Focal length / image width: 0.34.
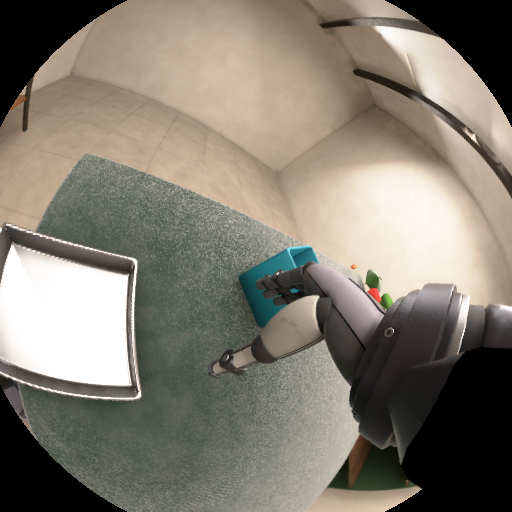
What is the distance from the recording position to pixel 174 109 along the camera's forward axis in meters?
1.94

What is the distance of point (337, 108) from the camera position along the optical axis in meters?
2.26

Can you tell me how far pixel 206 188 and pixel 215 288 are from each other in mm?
1638

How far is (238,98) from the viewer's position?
2.05m

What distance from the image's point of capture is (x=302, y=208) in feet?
10.06

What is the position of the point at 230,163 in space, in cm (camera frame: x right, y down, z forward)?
(-38.6, -140.1, 234.2)

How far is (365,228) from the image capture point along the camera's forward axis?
2.16 m

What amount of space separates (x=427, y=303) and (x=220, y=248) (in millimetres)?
373

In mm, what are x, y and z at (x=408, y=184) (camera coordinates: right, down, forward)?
(2255, -1057, 1689)

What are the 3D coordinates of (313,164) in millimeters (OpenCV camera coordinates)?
(1171, -1863, 3046)

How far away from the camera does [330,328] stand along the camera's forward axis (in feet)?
0.21

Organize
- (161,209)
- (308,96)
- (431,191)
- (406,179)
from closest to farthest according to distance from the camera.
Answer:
(161,209) → (431,191) → (406,179) → (308,96)

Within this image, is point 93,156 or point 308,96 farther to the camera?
point 308,96

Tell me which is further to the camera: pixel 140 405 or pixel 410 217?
pixel 410 217

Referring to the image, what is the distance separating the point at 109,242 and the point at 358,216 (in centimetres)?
279.5

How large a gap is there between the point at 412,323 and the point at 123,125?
92.59 inches

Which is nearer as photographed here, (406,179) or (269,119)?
(406,179)

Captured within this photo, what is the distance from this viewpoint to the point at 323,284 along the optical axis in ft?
0.28

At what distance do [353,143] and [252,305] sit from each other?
357.3 cm

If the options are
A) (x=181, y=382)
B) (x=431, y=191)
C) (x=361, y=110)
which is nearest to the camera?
(x=181, y=382)

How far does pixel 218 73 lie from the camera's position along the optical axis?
156.0cm

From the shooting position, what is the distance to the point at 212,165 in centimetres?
197.0

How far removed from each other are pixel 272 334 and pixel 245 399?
0.29m
